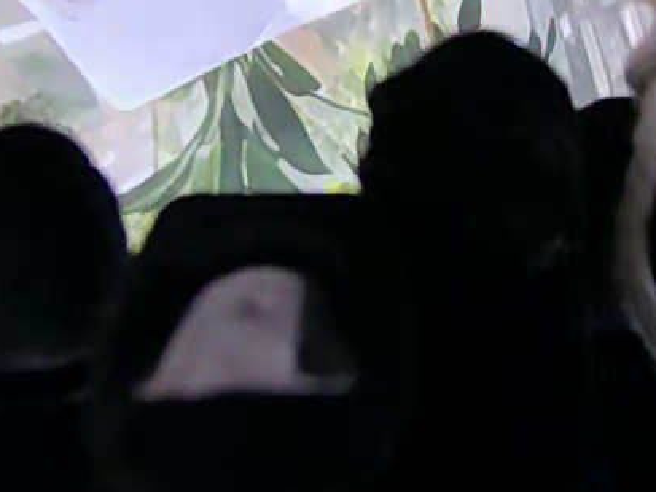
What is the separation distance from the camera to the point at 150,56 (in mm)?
517

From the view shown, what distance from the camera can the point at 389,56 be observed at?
25.51 inches

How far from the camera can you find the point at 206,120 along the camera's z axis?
1.804 feet

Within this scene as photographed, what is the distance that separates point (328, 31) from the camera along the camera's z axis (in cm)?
61.1

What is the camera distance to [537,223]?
3.04 inches

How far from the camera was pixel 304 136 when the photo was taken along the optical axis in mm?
600

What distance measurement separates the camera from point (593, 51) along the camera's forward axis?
0.831 m
